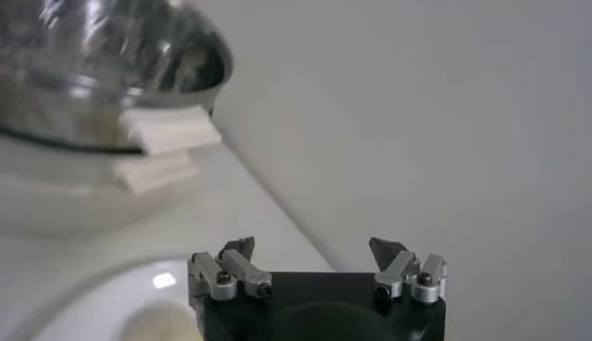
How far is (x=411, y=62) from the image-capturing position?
1.423 feet

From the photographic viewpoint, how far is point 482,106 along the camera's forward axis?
0.397 m

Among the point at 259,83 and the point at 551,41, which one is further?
the point at 259,83

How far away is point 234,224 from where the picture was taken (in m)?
0.470

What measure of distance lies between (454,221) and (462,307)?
5.78 inches

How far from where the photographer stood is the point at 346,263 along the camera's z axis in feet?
1.823

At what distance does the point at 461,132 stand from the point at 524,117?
7.2 centimetres

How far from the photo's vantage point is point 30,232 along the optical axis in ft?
1.024

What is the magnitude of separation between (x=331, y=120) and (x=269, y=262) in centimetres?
25.5

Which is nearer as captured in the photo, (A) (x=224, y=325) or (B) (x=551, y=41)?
(A) (x=224, y=325)

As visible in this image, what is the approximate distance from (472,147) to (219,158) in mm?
397

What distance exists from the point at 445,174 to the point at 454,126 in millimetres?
71

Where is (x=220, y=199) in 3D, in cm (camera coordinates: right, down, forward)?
(-12.5, 4.0, 48.5)

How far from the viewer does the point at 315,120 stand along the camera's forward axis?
0.546 meters

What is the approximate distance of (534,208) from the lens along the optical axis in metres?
0.394

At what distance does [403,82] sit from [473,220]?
22.3 centimetres

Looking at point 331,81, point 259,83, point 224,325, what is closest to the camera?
point 224,325

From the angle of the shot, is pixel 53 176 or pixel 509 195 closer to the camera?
pixel 53 176

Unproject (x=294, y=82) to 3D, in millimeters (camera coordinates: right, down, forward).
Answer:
(-9, -165, 550)

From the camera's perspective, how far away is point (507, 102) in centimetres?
38.0

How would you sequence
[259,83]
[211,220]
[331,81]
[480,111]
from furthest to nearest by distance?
1. [259,83]
2. [331,81]
3. [211,220]
4. [480,111]

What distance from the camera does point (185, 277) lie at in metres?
0.366

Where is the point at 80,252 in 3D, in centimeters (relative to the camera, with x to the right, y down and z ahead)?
(-23.5, 8.4, 32.6)
